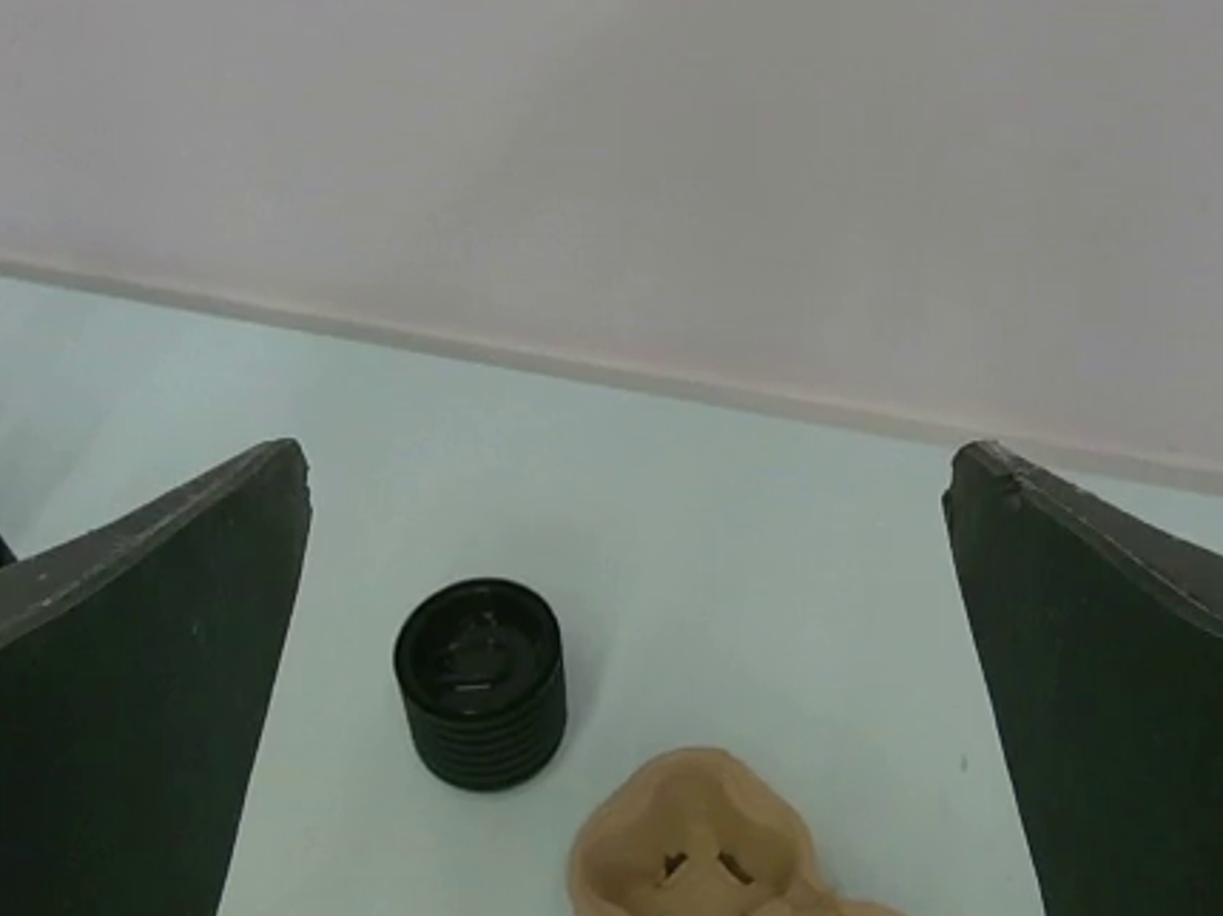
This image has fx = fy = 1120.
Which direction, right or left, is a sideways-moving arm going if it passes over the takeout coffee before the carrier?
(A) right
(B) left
(A) right
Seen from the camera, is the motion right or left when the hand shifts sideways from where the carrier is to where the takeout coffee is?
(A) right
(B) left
(B) left
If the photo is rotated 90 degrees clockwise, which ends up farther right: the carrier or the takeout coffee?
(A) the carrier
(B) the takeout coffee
(B) the takeout coffee
